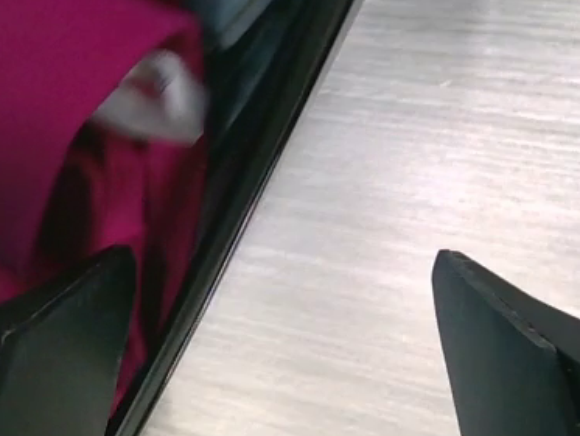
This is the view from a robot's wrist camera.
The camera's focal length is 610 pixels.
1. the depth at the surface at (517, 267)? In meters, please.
0.246 m
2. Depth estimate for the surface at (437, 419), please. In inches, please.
12.3 in
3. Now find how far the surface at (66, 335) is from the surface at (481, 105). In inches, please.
6.4 in
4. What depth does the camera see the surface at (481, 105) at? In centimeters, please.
21.3 cm
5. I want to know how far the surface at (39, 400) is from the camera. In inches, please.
3.8 in
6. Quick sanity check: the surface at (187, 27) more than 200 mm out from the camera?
no
